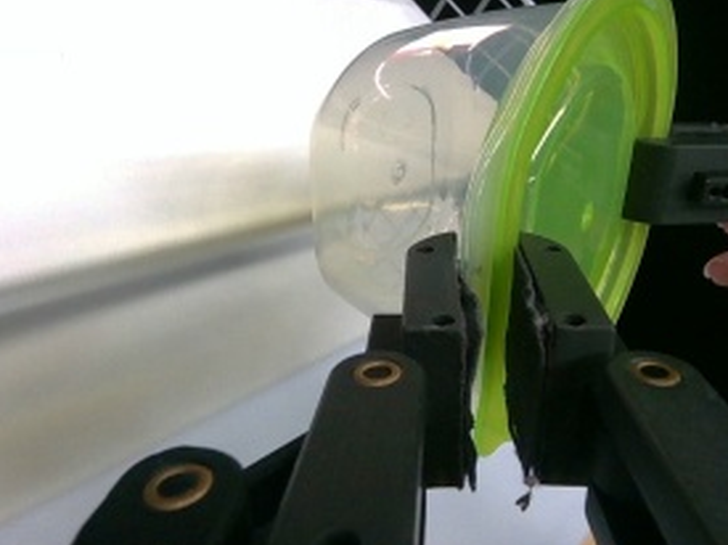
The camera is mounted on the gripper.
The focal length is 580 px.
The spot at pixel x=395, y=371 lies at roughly 7 cm from the camera.
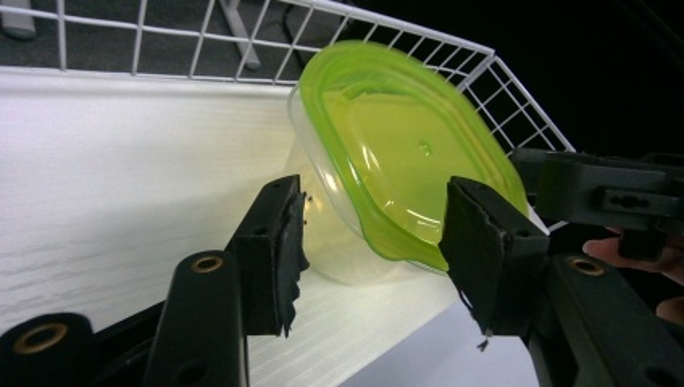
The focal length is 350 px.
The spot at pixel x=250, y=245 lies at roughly 8 cm from the camera.
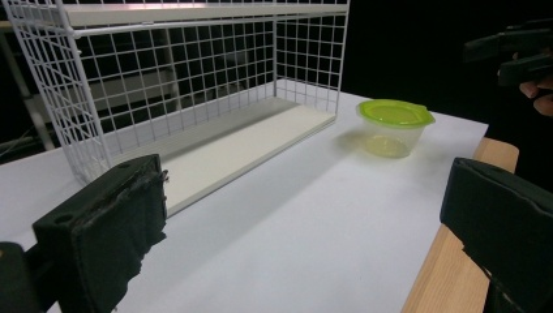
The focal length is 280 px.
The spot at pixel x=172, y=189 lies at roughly 33 cm from the camera.
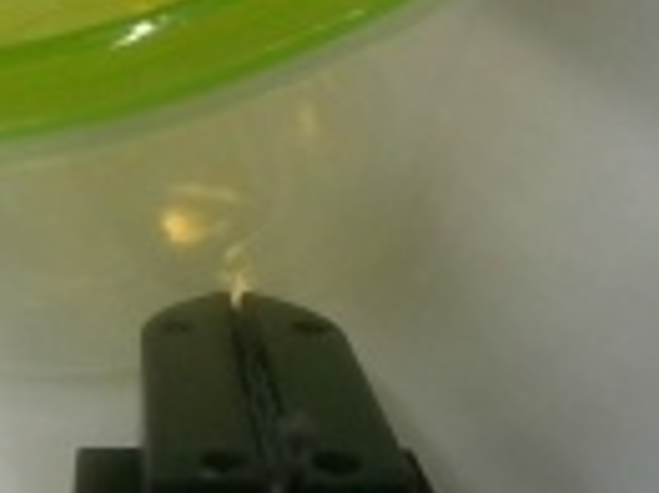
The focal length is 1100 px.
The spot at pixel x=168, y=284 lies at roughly 13 cm from the camera.
